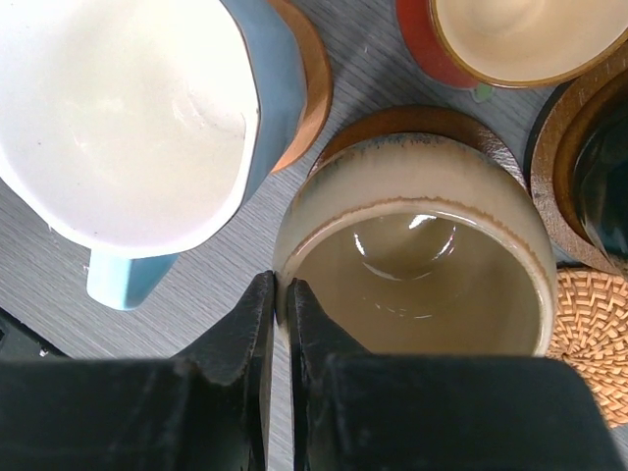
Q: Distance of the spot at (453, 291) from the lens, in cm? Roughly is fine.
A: 18 cm from the camera.
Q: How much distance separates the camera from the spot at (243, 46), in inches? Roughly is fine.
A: That's 4 in.
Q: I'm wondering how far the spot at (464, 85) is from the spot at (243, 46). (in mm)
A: Somewhere around 134 mm.
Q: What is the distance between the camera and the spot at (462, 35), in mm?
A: It's 141 mm away.
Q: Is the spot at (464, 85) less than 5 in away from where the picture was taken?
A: Nope.
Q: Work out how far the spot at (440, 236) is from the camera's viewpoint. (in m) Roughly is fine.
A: I'd estimate 0.18 m.
